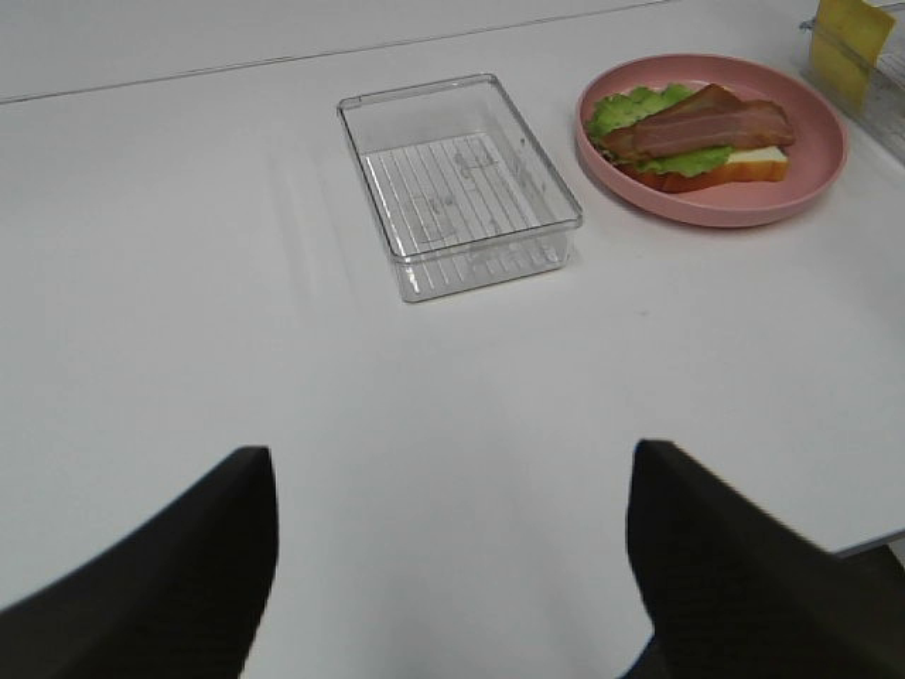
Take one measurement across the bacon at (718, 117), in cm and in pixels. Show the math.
Real size ≈ 13.0 cm
Edges: (624, 128), (783, 111)
Apparent size = √((783 - 624)² + (128 - 111)²) = 160 px
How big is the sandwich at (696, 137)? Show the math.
Real size ≈ 15.9 cm
Edges: (588, 137), (793, 137)
Apparent size = 793 - 588 = 205 px
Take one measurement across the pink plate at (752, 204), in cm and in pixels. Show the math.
Real size ≈ 20.4 cm
Edges: (576, 132), (847, 149)
Apparent size = √((847 - 576)² + (149 - 132)²) = 272 px
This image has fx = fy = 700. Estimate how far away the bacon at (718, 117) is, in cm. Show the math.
Distance from the camera = focal length × real size / apparent size = 700 × 13.0 / 160 = 56.9 cm
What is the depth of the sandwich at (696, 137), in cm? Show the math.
Distance from the camera = focal length × real size / apparent size = 700 × 15.9 / 205 = 54.3 cm
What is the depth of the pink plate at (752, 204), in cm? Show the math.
Distance from the camera = focal length × real size / apparent size = 700 × 20.4 / 272 = 52.5 cm
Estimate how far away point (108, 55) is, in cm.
68.9
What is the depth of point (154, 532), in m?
0.088
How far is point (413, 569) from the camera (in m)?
0.359
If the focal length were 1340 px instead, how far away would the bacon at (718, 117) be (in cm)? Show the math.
Distance from the camera = focal length × real size / apparent size = 1340 × 13.0 / 160 = 108.9 cm
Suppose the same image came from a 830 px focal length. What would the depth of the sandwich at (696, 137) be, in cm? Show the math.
Distance from the camera = focal length × real size / apparent size = 830 × 15.9 / 205 = 64.4 cm
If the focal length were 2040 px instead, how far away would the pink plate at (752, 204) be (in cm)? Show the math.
Distance from the camera = focal length × real size / apparent size = 2040 × 20.4 / 272 = 153.0 cm
